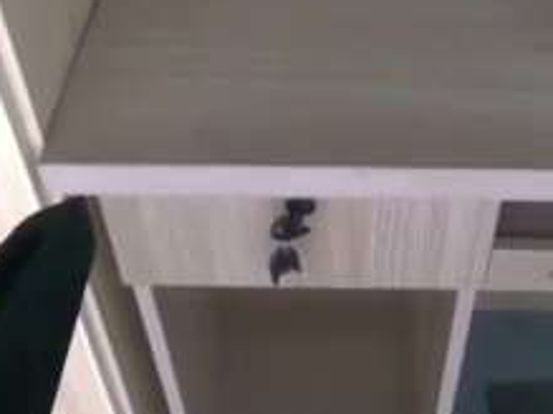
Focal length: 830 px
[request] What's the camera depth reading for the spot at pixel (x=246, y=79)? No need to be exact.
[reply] 0.62 m
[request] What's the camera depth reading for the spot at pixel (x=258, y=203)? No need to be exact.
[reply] 0.59 m
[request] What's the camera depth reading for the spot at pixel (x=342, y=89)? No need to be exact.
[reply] 0.61 m
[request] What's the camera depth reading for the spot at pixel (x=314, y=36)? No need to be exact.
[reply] 0.65 m
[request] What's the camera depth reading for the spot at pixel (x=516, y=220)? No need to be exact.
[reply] 0.63 m
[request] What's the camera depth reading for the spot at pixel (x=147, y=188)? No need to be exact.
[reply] 0.56 m
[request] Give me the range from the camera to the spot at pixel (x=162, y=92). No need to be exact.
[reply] 0.61 m
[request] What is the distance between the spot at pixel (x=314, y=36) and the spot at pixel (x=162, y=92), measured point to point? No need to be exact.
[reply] 0.13 m
